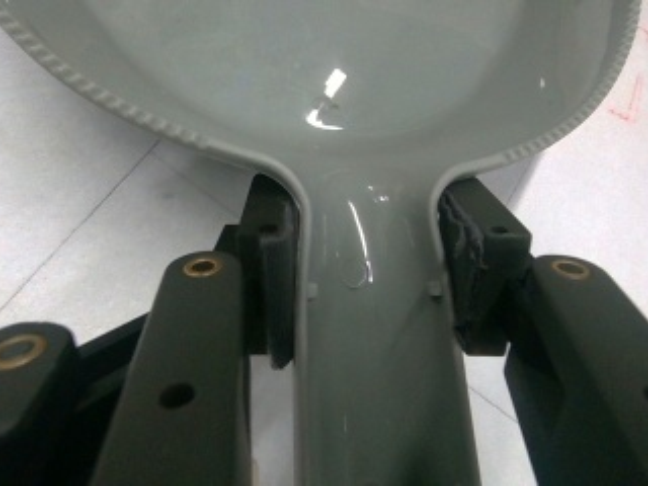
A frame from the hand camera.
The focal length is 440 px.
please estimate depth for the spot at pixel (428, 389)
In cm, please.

Its depth is about 8.2 centimetres.

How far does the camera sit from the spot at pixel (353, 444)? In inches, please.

3.1 inches.

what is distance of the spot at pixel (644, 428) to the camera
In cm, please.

The depth is 4.9 centimetres.

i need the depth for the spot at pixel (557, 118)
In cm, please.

Close to 10.8 centimetres.

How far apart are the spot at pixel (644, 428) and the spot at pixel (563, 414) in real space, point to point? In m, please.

Just about 0.015 metres.

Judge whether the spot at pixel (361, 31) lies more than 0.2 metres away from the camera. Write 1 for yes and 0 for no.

0

